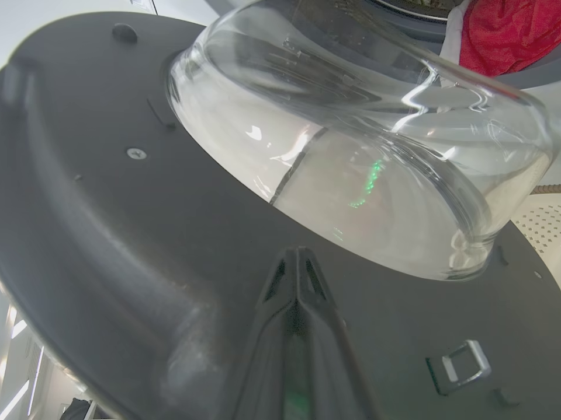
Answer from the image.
Could you tell me how far apart pixel x=118, y=196 and pixel x=450, y=30 really are (centimetres)? No need to be exact. Answer in a sentence.
Answer: That's roughly 38 cm.
Compare pixel x=450, y=30 with pixel x=504, y=39: which one is closer to the camera? Answer in a sentence.
Answer: Pixel x=504, y=39 is nearer.
Say how far pixel x=243, y=233 is from pixel x=120, y=192. Use centimetres. No need to be exact. Tell me briefly.
Answer: ~5 cm
Pixel x=416, y=33 is less than 21 cm from camera, true? Reply YES or NO.
Answer: NO.
Give me the range from the camera to pixel x=118, y=196. Use centimetres. No need to be exact. Tell me briefly.
Answer: Roughly 11 cm.
